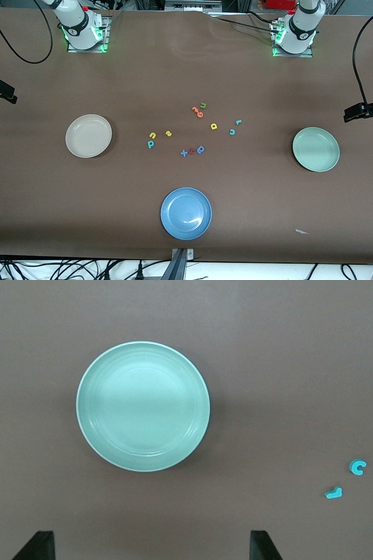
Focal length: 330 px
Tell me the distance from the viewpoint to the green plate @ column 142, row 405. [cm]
50.9 cm

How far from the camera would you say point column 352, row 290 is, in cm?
48.1 cm

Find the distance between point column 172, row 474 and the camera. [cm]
54.3 cm

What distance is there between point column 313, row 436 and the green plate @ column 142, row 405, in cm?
27.4 cm

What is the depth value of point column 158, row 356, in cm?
48.8 cm

